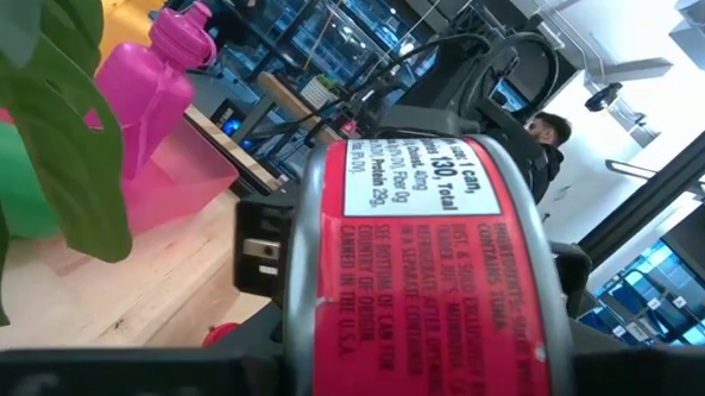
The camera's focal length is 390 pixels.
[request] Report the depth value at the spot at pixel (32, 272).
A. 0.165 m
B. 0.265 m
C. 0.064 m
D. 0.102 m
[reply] B. 0.265 m
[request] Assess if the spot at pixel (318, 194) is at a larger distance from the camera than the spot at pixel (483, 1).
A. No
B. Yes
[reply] A. No
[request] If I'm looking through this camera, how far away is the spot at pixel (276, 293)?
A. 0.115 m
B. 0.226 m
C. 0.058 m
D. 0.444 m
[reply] B. 0.226 m
